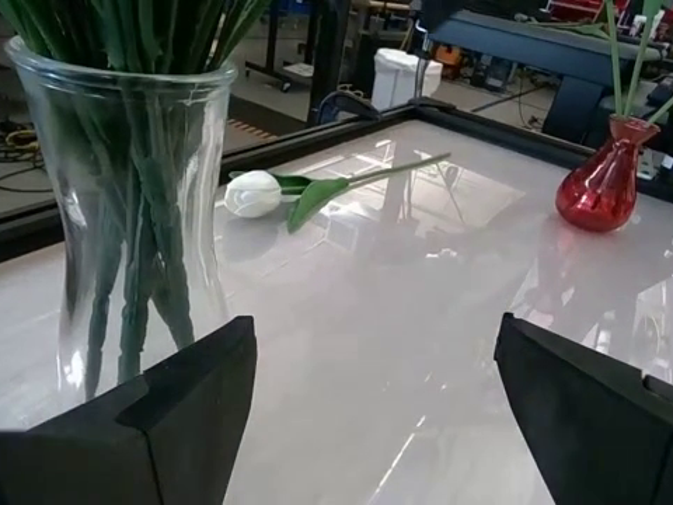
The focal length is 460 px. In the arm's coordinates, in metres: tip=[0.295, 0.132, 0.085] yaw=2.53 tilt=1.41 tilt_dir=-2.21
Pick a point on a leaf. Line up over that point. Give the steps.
Leaf: pixel (324, 190)
Where the gripper would land: below the image
Offset right in the image ≈ -0.011 m
Offset up in the image ≈ 0.279 m
Image right, in the arm's axes = (cos(yaw), sin(yaw)) = (cos(2.53), sin(2.53)) = (-0.819, 0.574)
Image up, in the arm's axes = (-sin(yaw), cos(yaw)) = (-0.574, -0.819)
Move = offset right × image right + offset up × image up = -0.011 × (-0.819, 0.574) + 0.279 × (-0.574, -0.819) = (-0.151, -0.235) m
Target = tip + move = (0.295, 0.132) + (-0.151, -0.235) = (0.144, -0.103) m
Distance to move = √((-0.151)² + (-0.235)²) = 0.279 m
Lined up already (within 0.02 m)? 0.279 ≥ 0.02, so no
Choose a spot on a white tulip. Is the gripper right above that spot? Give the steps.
White tulip: pixel (253, 201)
Where the gripper would land: below the image
Offset right in the image ≈ -0.062 m
Offset up in the image ≈ 0.217 m
Image right, in the arm's axes = (cos(yaw), sin(yaw)) = (cos(2.53), sin(2.53)) = (-0.819, 0.574)
Image up, in the arm's axes = (-sin(yaw), cos(yaw)) = (-0.574, -0.819)
Move = offset right × image right + offset up × image up = -0.062 × (-0.819, 0.574) + 0.217 × (-0.574, -0.819) = (-0.074, -0.213) m
Target = tip + move = (0.295, 0.132) + (-0.074, -0.213) = (0.221, -0.081) m
Distance to move = √((-0.074)² + (-0.213)²) = 0.225 m
Lined up (within 0.02 m)? 0.225 ≥ 0.02, so no
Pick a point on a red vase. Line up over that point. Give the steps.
Red vase: pixel (597, 191)
Where the gripper would land: below the image
Offset right in the image ≈ 0.238 m
Offset up in the image ≈ 0.307 m
Image right, in the arm's axes = (cos(yaw), sin(yaw)) = (cos(2.53), sin(2.53)) = (-0.819, 0.574)
Image up, in the arm's axes = (-sin(yaw), cos(yaw)) = (-0.574, -0.819)
Move = offset right × image right + offset up × image up = 0.238 × (-0.819, 0.574) + 0.307 × (-0.574, -0.819) = (-0.371, -0.115) m
Target = tip + move = (0.295, 0.132) + (-0.371, -0.115) = (-0.076, 0.017) m
Distance to move = √((-0.371)² + (-0.115)²) = 0.388 m
Lined up already (within 0.02 m)? 0.388 ≥ 0.02, so no
